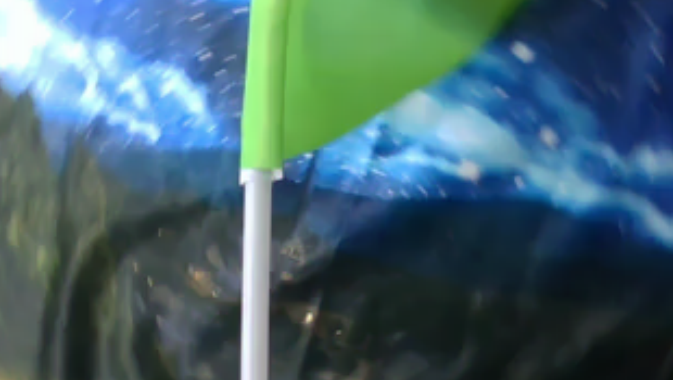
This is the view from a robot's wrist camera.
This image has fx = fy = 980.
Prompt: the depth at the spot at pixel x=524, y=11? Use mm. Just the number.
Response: 566

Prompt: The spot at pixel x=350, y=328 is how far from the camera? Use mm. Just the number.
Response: 641

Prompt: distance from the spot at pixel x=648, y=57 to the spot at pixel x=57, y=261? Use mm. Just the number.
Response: 414

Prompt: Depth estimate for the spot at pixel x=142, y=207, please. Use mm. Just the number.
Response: 663

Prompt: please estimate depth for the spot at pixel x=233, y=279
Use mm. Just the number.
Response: 656

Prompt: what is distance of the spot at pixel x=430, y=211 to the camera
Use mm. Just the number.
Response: 607

